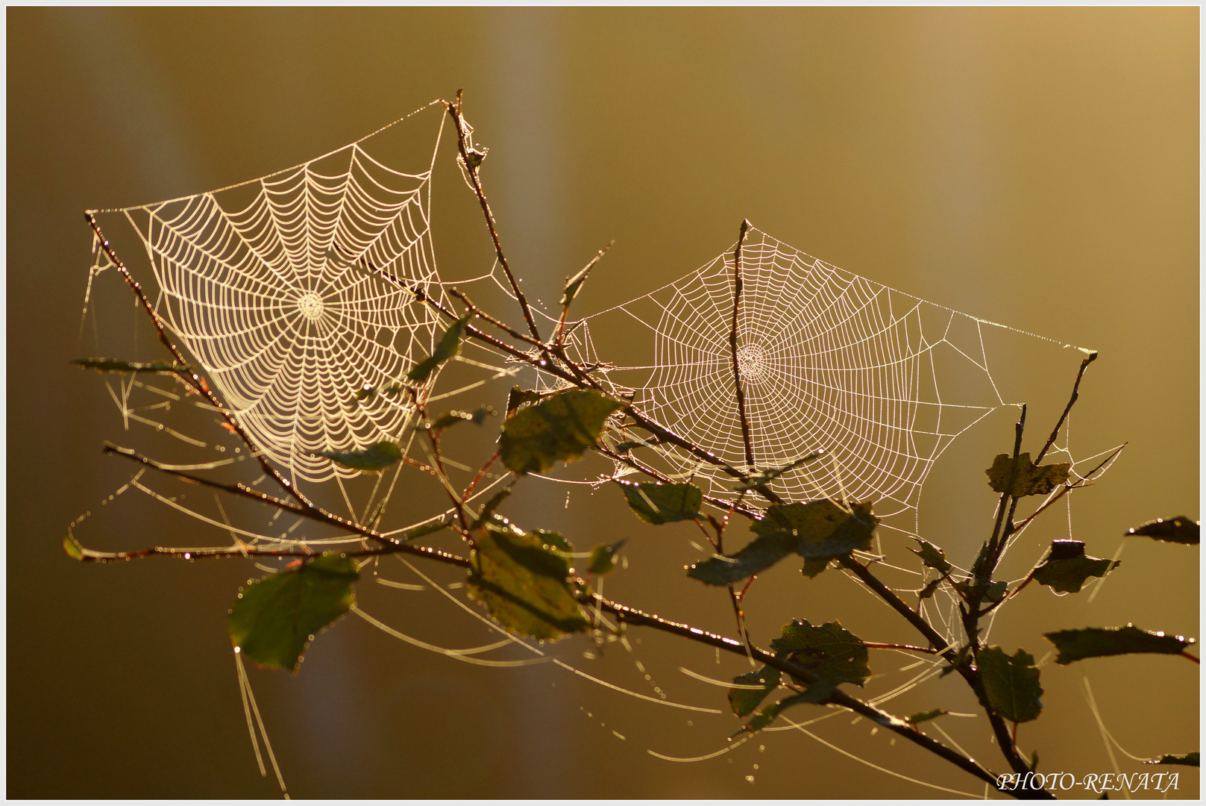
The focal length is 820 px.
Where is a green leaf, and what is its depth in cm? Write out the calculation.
Position in the image: (789, 538)
Edges: (688, 575), (873, 516)
Span in pixels = sqrt((873 - 688)^2 + (575 - 516)^2) = 194 px
Real span ≈ 6.5 cm
Distance = focal length * real span / span in pixels = 820 * 6.5 / 194 = 27.5 cm
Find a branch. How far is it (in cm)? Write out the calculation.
Position in the image: (805, 675)
Edges: (594, 595), (1047, 794)
Span in pixels = sqrt((1047 - 594)^2 + (794 - 595)^2) = 495 px
Real span ≈ 16.5 cm
Distance = focal length * real span / span in pixels = 820 * 16.5 / 495 = 27.3 cm
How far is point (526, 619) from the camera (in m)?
0.243
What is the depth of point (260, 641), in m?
0.223
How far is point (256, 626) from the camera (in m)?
0.226
